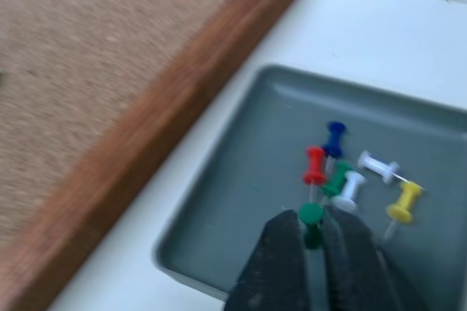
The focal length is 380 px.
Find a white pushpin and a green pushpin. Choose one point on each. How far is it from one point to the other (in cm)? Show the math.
White pushpin: pixel (385, 169), depth ≈ 14.6 cm
Green pushpin: pixel (310, 212), depth ≈ 10.2 cm
Offset across the image ≈ 3.6 cm
Depth offset = 14.6 - 10.2 = 4.4 cm
Total distance = √(offset across the image² + depth offset²) = √(3.6² + 4.4²) = 5.7 cm
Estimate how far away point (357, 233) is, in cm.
7.8
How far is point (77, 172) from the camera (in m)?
0.135
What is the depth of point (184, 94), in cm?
15.1
